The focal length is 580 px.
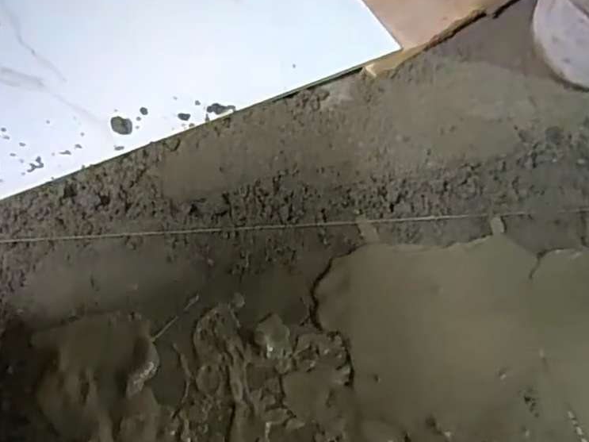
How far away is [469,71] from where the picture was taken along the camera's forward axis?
2.657ft

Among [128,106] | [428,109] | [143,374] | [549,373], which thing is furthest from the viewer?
[428,109]

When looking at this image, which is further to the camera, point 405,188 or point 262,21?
point 262,21

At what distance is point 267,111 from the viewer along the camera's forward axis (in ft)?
2.345

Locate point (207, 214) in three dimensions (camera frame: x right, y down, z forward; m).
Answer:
(-0.096, -0.007, 0.623)

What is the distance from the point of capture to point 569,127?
2.586 ft

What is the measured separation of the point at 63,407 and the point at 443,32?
66.5 cm

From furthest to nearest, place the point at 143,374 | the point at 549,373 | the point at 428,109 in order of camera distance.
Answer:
the point at 428,109, the point at 549,373, the point at 143,374

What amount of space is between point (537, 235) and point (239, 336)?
0.346 m

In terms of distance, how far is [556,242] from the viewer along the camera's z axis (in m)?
0.679

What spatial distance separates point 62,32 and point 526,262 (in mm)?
612

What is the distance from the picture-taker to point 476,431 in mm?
570

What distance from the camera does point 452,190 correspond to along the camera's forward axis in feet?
2.280

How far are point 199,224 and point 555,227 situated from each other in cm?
38.8

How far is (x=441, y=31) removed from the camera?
822mm

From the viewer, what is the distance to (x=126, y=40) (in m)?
0.726

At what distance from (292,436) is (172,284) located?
0.186 metres

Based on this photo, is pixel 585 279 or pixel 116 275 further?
pixel 585 279

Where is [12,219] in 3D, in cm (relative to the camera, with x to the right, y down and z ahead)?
(-30.4, -0.2, 58.8)

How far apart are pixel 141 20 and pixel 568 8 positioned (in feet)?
1.657

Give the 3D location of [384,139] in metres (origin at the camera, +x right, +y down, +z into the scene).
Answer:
(0.103, -0.098, 0.727)

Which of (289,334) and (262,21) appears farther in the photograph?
(262,21)

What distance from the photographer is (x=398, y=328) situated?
1.973ft
